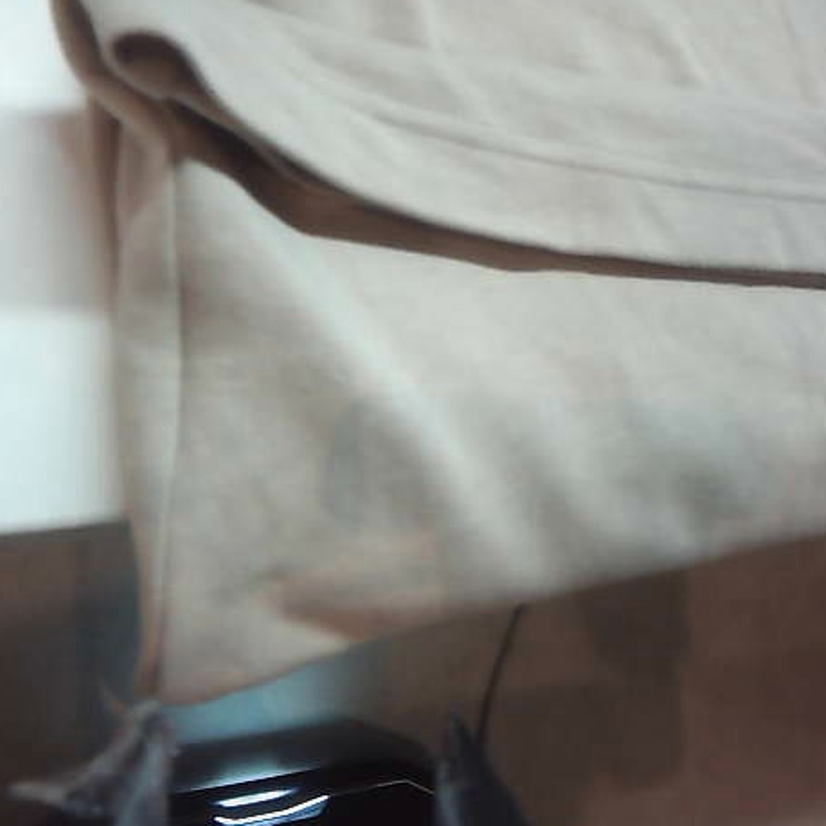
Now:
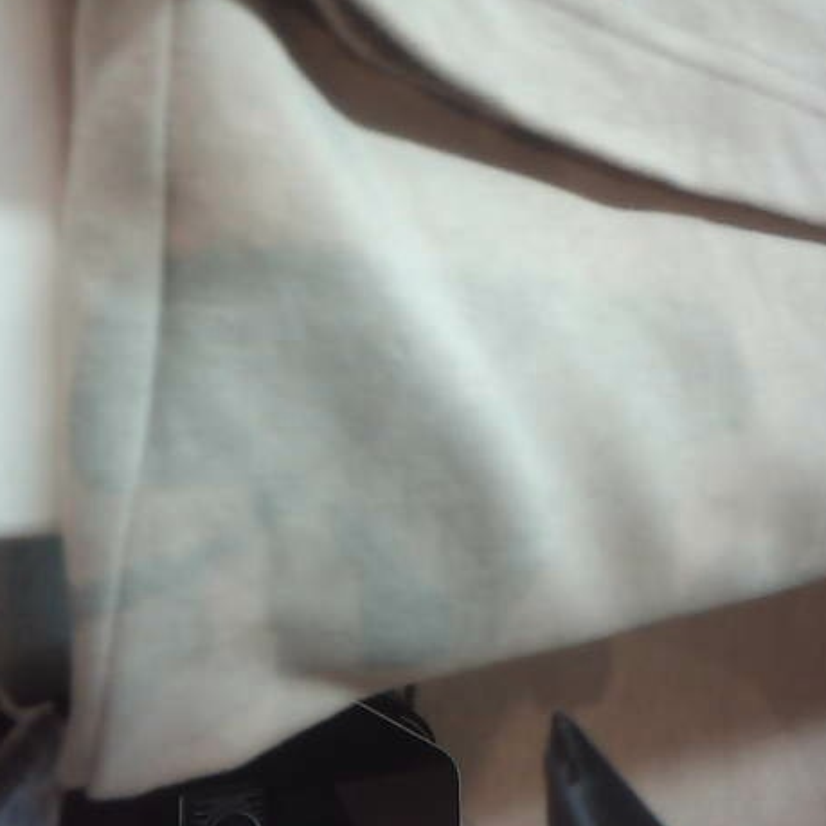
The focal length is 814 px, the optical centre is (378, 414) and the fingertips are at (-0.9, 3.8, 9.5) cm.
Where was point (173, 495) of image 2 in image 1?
[197, 481]
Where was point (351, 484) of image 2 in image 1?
[320, 471]
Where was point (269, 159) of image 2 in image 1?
[242, 261]
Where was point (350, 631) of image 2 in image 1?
[331, 579]
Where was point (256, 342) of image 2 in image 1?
[244, 378]
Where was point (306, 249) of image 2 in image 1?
[272, 315]
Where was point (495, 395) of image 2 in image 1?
[421, 404]
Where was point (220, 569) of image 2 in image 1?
[233, 531]
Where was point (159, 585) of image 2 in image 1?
[192, 541]
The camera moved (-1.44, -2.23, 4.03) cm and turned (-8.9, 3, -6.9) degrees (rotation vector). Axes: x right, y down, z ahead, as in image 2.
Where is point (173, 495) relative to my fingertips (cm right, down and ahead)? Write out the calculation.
Match in image 1: (197, 481)
Lens distortion: small
Corrected for the turn = (197, 481) rotated by (8.9, -3, 6.9) degrees = (152, 329)
Shift in y = 329 - 495 = -166 px
Pixels from centre = 329 - 414 = -85 px
Depth = (focal length * move down - pixels from centre * move ahead) / shift = (814 * (-2.23) - (-85) * 4.03) / (-166) = (-1815.22 - (-342.55)) / (-166) = -1472.67 / (-166) = 8.9 cm
Right of the camera = (x - centre x) * depth / focal length = (173 - 378) * 8.9 / 814 = -2.2 cm
Down from the camera = (y - centre y) * depth / focal length = (495 - 414) * 8.9 / 814 = 0.9 cm
From the fingertips = (right, down, depth) - fingertips = (-2.2, 0.9, 8.9) - (-0.9, 3.8, 9.5) = (-1.3, -2.9, -0.6) cm
Would the fingertips close on that exact spot? no
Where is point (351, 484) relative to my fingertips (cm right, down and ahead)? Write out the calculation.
Match in image 1: (320, 471)
Lens distortion: small
Corrected for the turn = (320, 471) rotated by (8.9, -3, 6.9) degrees = (278, 335)
Shift in y = 335 - 484 = -149 px
Pixels from centre = 335 - 414 = -79 px
Depth = (focal length * move down - pixels from centre * move ahead) / shift = (814 * (-2.23) - (-79) * 4.03) / (-149) = (-1815.22 - (-318.37)) / (-149) = -1496.85 / (-149) = 10.0 cm
Right of the camera = (x - centre x) * depth / focal length = (351 - 378) * 10.0 / 814 = -0.3 cm
Down from the camera = (y - centre y) * depth / focal length = (484 - 414) * 10.0 / 814 = 0.9 cm
From the fingertips = (right, down, depth) - fingertips = (-0.3, 0.9, 10.0) - (-0.9, 3.8, 9.5) = (0.6, -2.9, 0.5) cm
Would the fingertips close on that exact spot? no
